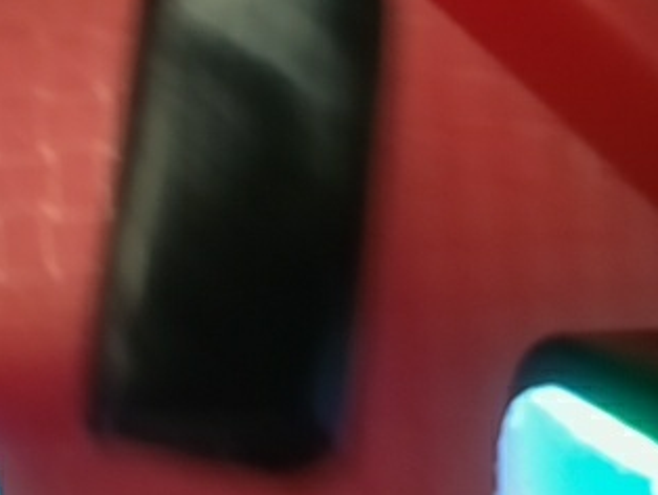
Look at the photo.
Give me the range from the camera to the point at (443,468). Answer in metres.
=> 0.102
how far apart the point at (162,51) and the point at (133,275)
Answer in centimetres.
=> 1.8
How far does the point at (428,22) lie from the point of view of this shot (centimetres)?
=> 10.1
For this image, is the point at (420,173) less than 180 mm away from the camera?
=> yes
